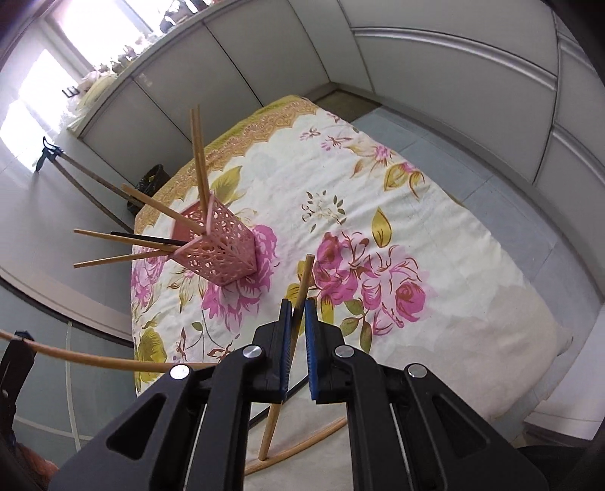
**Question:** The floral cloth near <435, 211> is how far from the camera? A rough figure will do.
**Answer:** About 23 centimetres.

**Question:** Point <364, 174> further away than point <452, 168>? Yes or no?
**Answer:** No.

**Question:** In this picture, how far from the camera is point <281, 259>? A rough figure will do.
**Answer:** About 30 centimetres.

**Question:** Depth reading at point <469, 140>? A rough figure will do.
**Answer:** About 52 centimetres.

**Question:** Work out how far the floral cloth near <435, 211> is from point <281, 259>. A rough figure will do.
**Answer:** About 20 centimetres.

